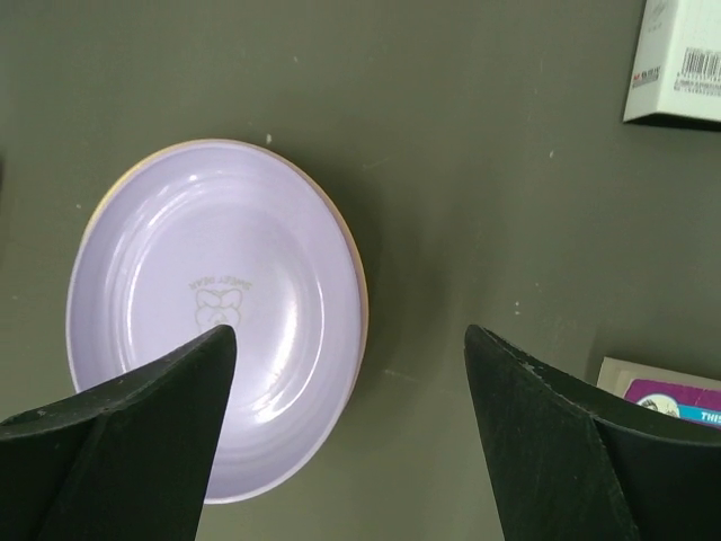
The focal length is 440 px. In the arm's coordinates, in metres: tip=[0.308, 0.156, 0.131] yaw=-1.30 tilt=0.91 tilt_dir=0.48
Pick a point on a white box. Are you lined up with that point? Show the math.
White box: pixel (677, 67)
Going straight down, the gripper lands at: (400, 311)
Error right in the image ≈ 0.134 m
Error up in the image ≈ 0.120 m
Image right, in the arm's axes = (cos(yaw), sin(yaw)) = (cos(-1.30), sin(-1.30)) = (0.267, -0.964)
Image up, in the arm's axes = (-sin(yaw), cos(yaw)) = (0.964, 0.267)
Move = error right × image right + error up × image up = 0.134 × (0.267, -0.964) + 0.120 × (0.964, 0.267) = (0.151, -0.097) m
Goal = tip + move = (0.308, 0.156) + (0.151, -0.097) = (0.459, 0.059) m
Distance to move = √(0.151² + (-0.097)²) = 0.179 m
Lined up (within 0.02 m)? 0.179 ≥ 0.02, so no
